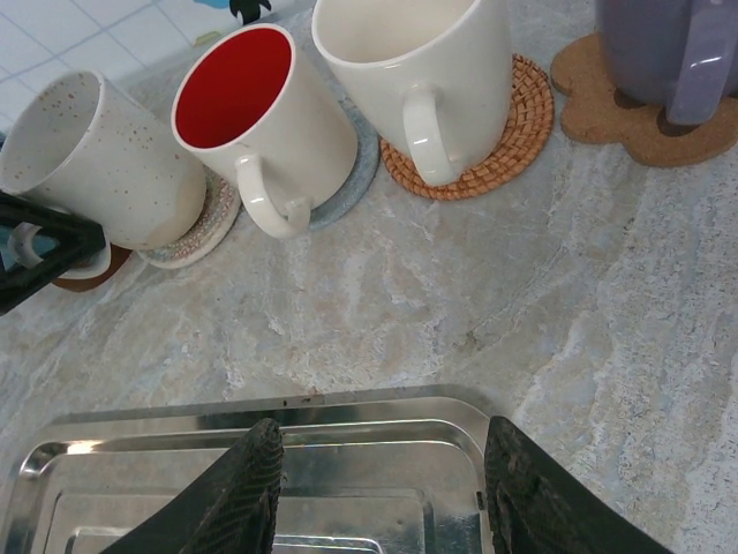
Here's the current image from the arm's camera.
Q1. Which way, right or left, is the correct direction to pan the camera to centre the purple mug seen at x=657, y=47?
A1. right

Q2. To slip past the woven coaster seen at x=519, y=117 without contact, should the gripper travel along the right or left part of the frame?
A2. left

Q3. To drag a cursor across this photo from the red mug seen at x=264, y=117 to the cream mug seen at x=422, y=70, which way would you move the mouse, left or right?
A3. right

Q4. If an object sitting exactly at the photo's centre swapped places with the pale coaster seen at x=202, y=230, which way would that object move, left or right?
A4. left

